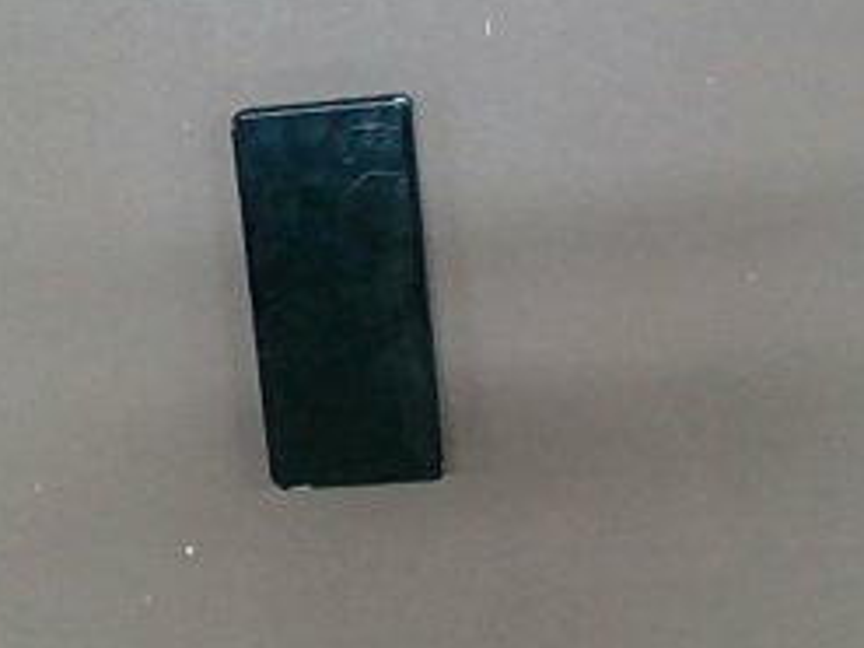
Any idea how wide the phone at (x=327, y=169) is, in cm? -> 7.1 centimeters
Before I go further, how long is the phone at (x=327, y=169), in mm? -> 158 millimeters
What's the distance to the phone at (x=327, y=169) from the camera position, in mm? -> 540 millimeters
